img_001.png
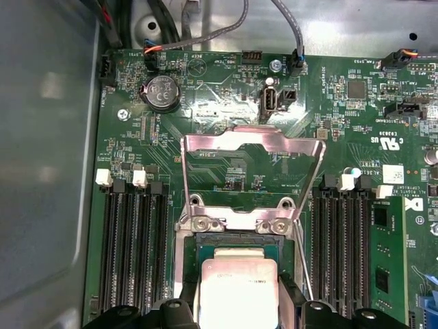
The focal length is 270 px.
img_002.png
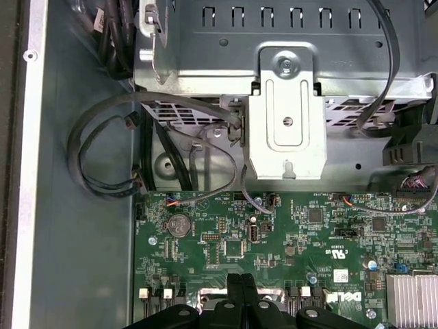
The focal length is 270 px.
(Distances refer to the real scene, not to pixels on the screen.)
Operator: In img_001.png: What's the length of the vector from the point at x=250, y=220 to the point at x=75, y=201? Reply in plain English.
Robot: Just about 9.9 centimeters.
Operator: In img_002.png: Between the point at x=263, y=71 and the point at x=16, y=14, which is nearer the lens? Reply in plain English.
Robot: The point at x=16, y=14 is nearer the lens.
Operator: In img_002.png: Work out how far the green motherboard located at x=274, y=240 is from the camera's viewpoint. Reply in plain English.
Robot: Roughly 24.3 centimeters from the viewpoint.
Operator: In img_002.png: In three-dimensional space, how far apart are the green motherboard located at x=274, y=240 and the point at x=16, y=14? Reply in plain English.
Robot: roughly 22.6 centimeters
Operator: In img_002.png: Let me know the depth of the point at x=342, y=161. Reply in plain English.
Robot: Roughly 26.2 centimeters.
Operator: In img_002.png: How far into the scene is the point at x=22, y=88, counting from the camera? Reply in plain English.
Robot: Roughly 10.0 centimeters from the viewpoint.
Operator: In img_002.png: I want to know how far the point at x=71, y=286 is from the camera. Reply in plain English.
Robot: It's roughly 14.3 centimeters from the lens.
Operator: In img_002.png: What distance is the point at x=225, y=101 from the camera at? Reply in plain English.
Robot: Estimated at 18.0 centimeters.
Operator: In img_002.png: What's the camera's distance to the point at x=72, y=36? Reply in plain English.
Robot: 14.3 centimeters.
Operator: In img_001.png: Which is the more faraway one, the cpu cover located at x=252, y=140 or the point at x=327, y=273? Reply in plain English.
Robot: The point at x=327, y=273, I'd say.
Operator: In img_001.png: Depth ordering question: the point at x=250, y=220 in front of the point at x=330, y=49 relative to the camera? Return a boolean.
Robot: true
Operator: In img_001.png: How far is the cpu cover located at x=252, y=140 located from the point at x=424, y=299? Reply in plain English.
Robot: Best guess: 14.5 centimeters.
